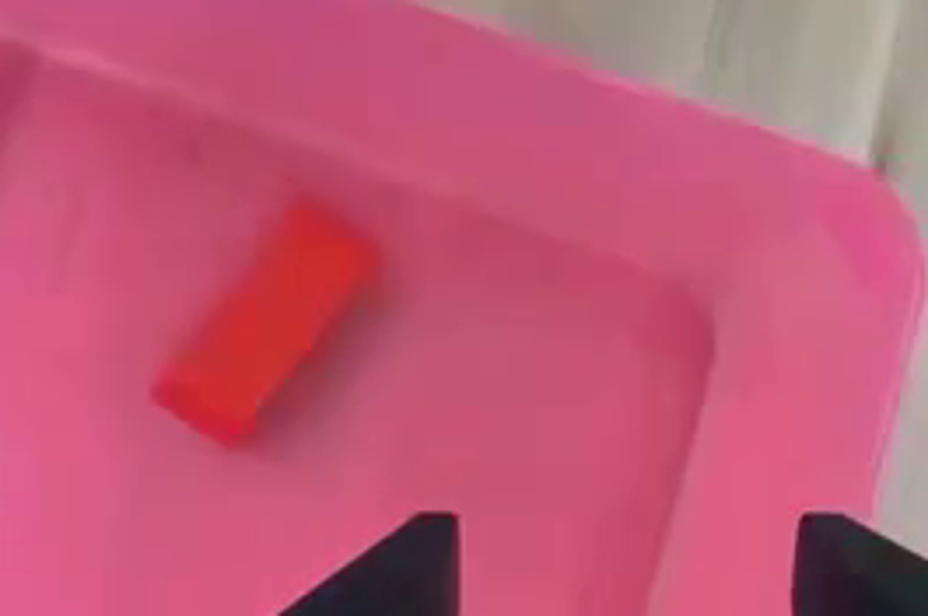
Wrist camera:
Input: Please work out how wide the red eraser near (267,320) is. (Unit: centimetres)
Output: 1.9 cm
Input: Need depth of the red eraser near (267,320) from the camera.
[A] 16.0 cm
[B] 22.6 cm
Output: [B]
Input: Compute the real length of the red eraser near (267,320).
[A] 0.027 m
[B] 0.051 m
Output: [B]
